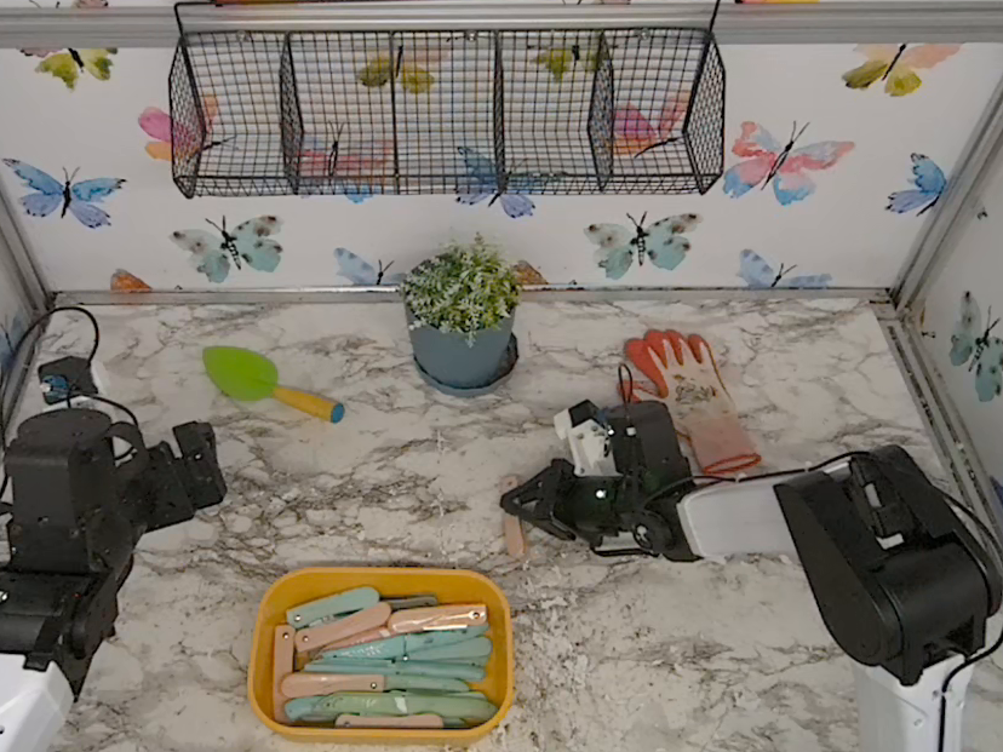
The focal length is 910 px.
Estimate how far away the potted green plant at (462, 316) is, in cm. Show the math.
True span ≈ 12.3 cm
Endpoints: (407, 323), (516, 309)
Apparent span = √((516 − 407)² + (323 − 309)²) = 110 px
Distance from the camera = focal length × true span ÷ apparent span = 910 × 12.3 ÷ 110 = 101.8 cm
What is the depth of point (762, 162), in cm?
112.9
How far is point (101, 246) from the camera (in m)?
1.210
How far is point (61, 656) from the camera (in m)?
0.509
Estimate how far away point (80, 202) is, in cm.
115.9
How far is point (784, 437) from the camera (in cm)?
109.0
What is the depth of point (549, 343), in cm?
118.8
